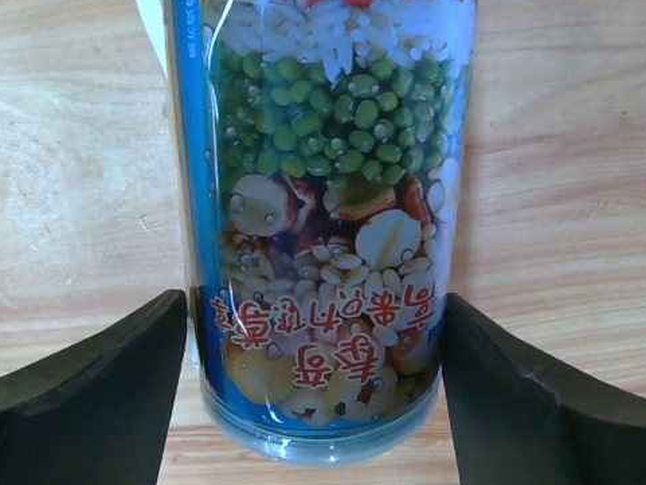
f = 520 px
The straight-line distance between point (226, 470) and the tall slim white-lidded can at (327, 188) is 0.153 meters.
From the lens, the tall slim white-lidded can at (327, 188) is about 0.099 meters away.
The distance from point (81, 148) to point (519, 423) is 0.147 meters.
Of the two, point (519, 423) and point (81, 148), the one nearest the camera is point (519, 423).
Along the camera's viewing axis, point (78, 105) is 0.160 meters out.
